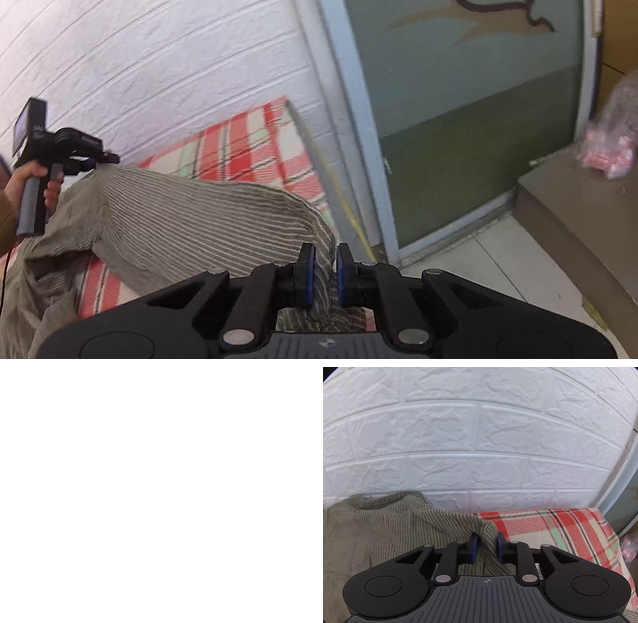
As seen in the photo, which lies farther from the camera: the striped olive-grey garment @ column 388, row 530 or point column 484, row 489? point column 484, row 489
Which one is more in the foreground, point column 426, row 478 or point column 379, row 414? point column 379, row 414
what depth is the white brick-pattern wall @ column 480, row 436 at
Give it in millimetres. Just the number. 193
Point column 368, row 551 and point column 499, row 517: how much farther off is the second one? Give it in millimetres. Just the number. 104
